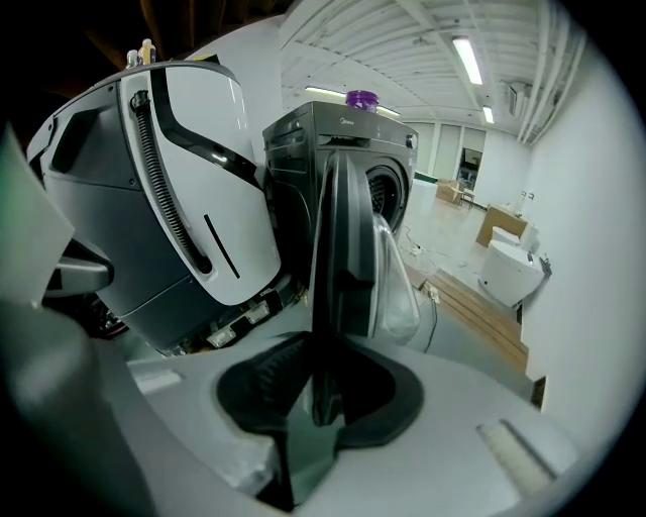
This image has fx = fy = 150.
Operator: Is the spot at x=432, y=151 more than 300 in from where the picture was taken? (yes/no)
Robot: no
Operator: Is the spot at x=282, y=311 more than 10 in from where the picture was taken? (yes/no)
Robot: yes
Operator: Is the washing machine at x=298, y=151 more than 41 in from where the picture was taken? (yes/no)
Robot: no
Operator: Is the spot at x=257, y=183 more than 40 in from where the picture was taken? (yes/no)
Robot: no
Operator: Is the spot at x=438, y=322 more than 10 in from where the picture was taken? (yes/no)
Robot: yes
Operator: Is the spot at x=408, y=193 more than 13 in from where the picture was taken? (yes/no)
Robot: yes
